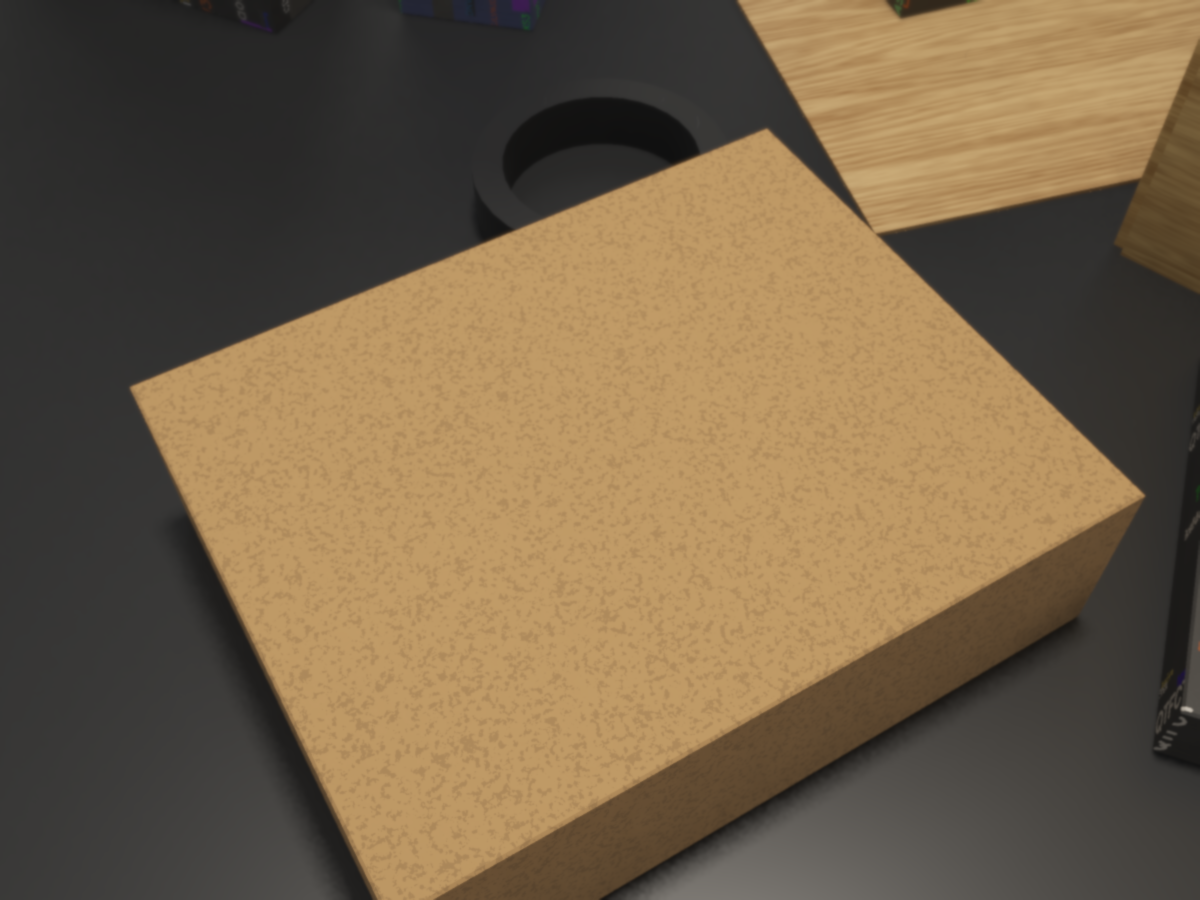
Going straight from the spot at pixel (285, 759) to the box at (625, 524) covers 4.9 inches.
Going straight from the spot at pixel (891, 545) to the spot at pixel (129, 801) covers 8.9 inches.
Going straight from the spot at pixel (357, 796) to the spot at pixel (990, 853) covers 7.0 inches.
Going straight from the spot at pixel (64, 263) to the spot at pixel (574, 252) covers 8.6 inches.
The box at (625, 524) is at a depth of 13.8 inches.
